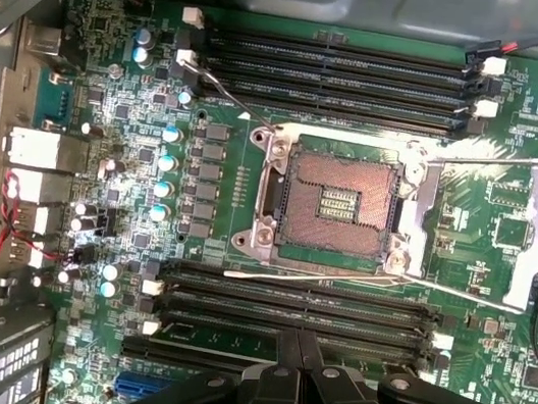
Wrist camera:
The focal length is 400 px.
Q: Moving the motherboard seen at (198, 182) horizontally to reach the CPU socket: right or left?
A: right
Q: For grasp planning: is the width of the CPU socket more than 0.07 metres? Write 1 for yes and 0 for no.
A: 0
